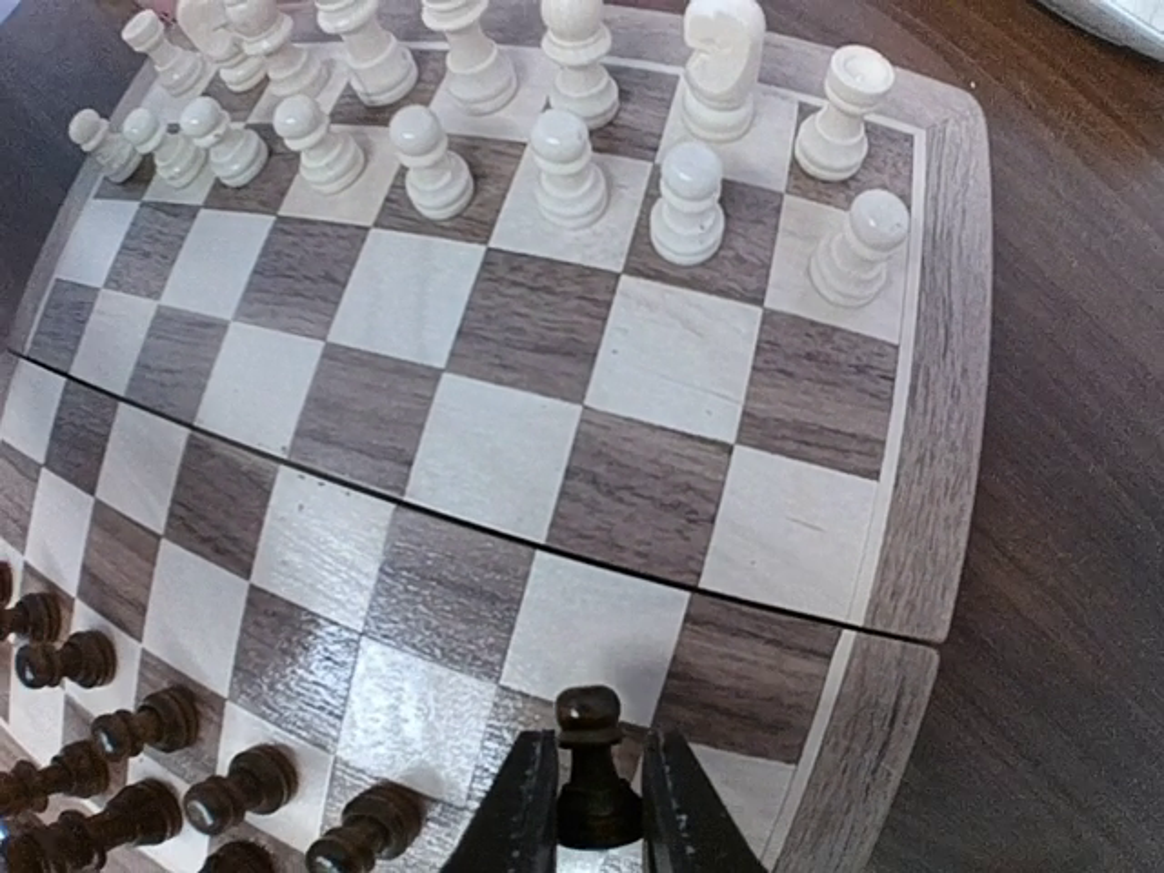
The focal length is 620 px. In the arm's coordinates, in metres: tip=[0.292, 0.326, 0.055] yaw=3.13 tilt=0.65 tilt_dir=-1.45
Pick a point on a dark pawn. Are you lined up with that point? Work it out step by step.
Dark pawn: at (260, 781)
Spot straight below the gripper: (610, 735)
Gap right in the picture ≈ -0.073 m
Gap up in the picture ≈ -0.016 m
Picture right, in the arm's axes = (cos(yaw), sin(yaw)) = (cos(3.13), sin(3.13)) = (-1.000, 0.012)
Picture up, in the arm's axes = (-sin(yaw), cos(yaw)) = (-0.012, -1.000)
Move = gap right × picture right + gap up × picture up = -0.073 × (-1.000, 0.012) + (-0.016) × (-0.012, -1.000) = (0.073, 0.015) m
New position = tip + move = (0.292, 0.326) + (0.073, 0.015) = (0.365, 0.341) m
Length of the move = √(0.073² + 0.015²) = 0.075 m
Lined up (within 0.02 m)? 0.075 ≥ 0.02, so no
